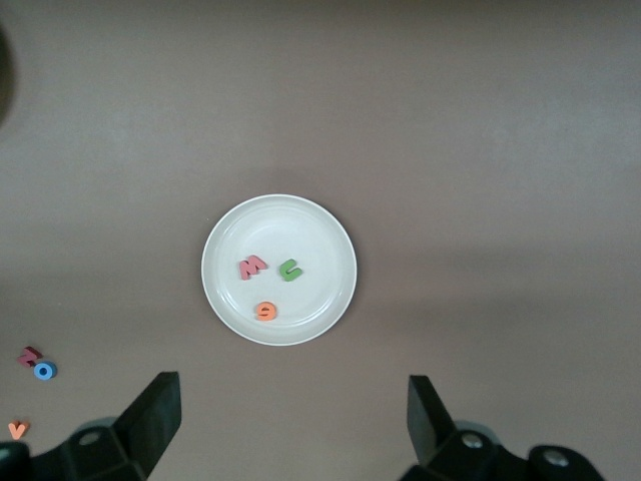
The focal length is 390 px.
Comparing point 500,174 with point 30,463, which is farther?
point 500,174

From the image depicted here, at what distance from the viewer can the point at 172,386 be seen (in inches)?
5.61

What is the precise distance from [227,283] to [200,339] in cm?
9.3

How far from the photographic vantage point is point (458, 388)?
1.793 feet

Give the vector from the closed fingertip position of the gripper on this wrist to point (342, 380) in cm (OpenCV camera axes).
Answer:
(3.8, 13.5, 38.1)

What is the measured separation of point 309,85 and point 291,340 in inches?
13.03

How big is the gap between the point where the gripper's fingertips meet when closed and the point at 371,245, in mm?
365

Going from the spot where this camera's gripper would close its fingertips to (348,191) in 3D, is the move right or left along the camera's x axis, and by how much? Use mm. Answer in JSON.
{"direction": "right", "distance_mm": 43}

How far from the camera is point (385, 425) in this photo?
1.819ft

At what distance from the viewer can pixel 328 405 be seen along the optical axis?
0.55 m

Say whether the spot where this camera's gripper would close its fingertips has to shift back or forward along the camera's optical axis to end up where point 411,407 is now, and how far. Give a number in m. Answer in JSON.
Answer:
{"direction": "back", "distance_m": 0.021}

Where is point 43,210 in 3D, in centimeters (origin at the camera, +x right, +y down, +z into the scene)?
(-37.0, -4.1, 50.9)

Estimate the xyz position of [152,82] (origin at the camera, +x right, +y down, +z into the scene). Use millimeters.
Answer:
(-215, -201, 485)

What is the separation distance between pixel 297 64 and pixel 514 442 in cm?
60.5

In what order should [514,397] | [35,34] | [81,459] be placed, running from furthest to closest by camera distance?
[514,397] → [35,34] → [81,459]

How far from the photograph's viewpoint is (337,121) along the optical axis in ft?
1.62

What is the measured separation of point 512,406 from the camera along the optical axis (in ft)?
1.81

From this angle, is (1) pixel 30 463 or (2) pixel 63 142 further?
(2) pixel 63 142

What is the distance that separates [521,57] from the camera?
0.48 metres

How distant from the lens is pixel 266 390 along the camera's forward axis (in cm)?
54.7

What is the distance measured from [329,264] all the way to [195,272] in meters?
0.18

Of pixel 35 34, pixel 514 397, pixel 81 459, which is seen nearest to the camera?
pixel 81 459

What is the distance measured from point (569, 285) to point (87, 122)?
0.67 meters

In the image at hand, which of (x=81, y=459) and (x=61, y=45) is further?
(x=61, y=45)

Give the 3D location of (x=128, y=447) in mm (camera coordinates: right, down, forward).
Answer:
(-57, 60, 112)

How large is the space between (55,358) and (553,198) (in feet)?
2.35

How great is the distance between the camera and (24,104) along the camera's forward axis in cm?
48.9
